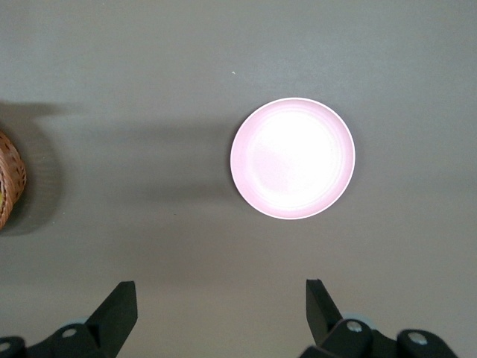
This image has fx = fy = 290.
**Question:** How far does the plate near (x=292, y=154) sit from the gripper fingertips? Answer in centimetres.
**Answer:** 33.6 centimetres.

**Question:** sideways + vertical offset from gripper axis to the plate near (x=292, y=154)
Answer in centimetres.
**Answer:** Right by 9.9 centimetres, then up by 6.5 centimetres.

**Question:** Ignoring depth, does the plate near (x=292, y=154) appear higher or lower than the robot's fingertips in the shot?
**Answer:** Higher.

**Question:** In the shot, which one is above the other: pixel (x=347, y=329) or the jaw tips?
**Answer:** The jaw tips.

